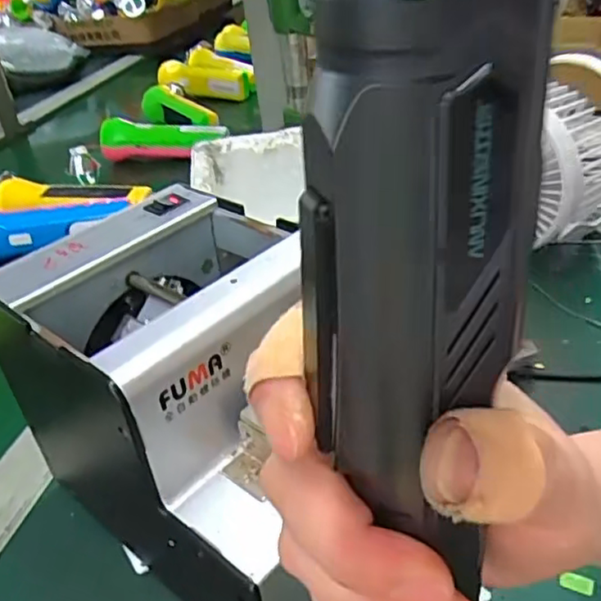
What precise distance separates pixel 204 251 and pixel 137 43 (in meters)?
0.924

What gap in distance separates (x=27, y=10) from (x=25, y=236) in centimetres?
81.4

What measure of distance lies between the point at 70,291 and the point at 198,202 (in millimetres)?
84

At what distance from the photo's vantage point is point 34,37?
107.6 cm

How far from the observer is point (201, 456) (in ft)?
0.907

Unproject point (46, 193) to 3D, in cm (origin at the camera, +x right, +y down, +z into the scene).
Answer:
(-25.5, -10.7, 64.0)

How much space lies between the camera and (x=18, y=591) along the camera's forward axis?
0.319m

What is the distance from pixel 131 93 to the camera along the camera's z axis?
122.0 centimetres

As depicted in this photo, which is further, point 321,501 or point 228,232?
point 228,232

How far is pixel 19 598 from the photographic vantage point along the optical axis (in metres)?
0.316

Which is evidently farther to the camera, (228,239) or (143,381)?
(228,239)

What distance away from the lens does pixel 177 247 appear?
13.03 inches

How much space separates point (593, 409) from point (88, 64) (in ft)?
3.634

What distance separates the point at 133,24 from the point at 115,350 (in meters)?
1.040

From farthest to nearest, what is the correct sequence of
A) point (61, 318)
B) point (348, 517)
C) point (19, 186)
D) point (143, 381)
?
point (19, 186) > point (61, 318) > point (143, 381) > point (348, 517)

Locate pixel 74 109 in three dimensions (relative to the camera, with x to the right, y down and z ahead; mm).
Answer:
(-376, -318, 1061)

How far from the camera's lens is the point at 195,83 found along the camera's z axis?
921 millimetres

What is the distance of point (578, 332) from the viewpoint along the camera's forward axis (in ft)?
1.463

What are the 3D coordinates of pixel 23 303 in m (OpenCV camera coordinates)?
(-0.117, 0.001, 0.270)

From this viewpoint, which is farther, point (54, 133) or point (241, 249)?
point (54, 133)

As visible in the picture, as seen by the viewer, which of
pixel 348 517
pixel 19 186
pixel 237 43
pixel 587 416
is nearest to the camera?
pixel 348 517

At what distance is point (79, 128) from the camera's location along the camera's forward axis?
109.9 centimetres

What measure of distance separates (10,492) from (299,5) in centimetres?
48.8
